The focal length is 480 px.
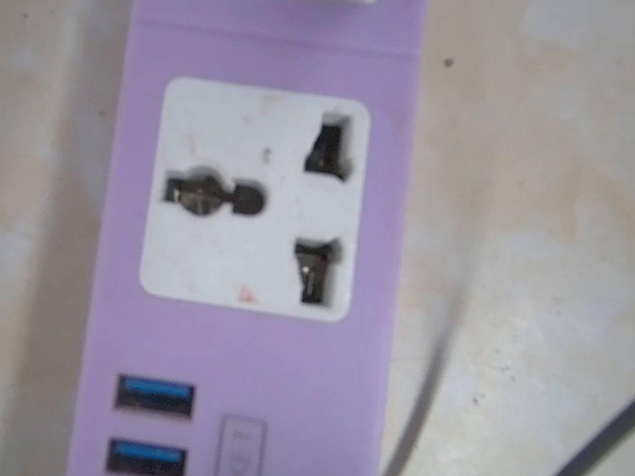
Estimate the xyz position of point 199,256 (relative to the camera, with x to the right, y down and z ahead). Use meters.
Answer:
(-0.018, 0.003, 0.070)

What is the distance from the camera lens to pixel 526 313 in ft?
0.375

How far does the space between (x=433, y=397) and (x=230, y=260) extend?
0.057 meters

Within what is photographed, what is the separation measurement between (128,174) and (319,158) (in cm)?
3.0

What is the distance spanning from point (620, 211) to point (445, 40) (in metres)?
0.049

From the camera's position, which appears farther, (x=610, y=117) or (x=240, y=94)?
(x=610, y=117)

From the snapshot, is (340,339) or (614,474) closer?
(340,339)

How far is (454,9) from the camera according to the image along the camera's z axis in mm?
115

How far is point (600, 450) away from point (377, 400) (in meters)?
0.064

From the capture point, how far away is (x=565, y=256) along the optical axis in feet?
0.385

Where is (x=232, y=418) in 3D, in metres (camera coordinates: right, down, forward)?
(-0.013, 0.025, 0.070)

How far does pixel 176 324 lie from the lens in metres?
0.068

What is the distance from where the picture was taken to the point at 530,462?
0.369ft

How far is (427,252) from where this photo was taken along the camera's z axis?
10.9 centimetres

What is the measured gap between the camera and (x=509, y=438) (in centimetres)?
11.2

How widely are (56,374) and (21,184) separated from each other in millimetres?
37

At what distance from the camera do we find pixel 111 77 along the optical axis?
9.3 centimetres

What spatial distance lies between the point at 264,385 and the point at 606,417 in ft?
0.259

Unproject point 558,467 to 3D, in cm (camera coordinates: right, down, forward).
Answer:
(4.5, 4.3, 11.4)

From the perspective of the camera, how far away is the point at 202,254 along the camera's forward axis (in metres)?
0.070

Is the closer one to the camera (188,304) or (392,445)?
(188,304)
